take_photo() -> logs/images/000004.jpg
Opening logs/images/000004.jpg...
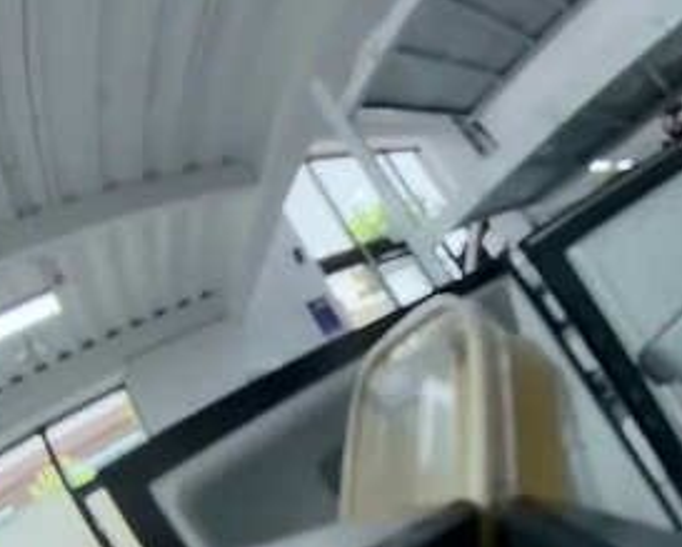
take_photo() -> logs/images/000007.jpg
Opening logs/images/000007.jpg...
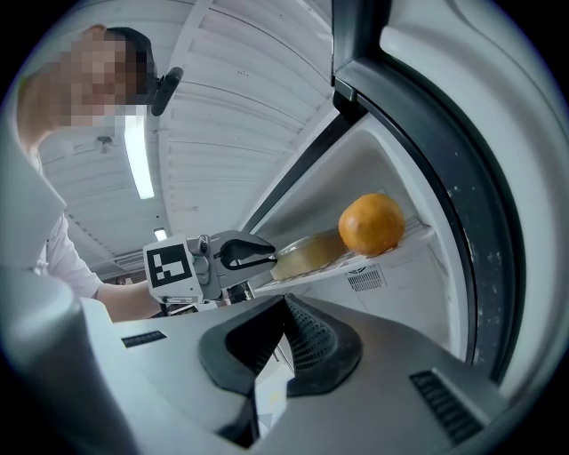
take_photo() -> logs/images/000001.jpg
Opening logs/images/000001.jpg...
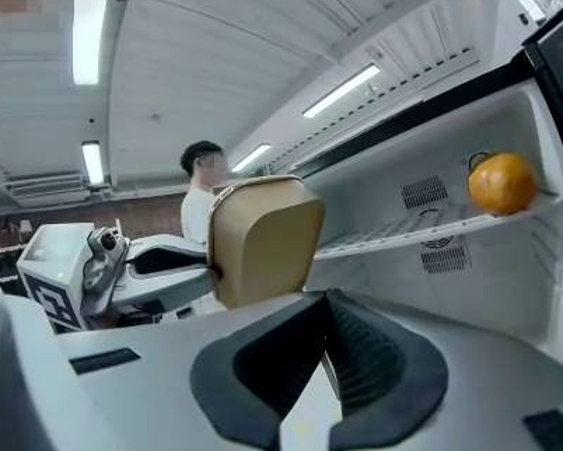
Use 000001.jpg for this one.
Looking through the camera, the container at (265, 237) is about 7 inches away.
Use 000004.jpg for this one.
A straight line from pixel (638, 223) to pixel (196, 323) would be 158 inches long.
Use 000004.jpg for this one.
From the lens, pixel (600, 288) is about 13 inches away.
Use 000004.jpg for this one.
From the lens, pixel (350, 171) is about 199 inches away.
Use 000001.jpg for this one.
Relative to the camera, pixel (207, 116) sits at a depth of 108 inches.
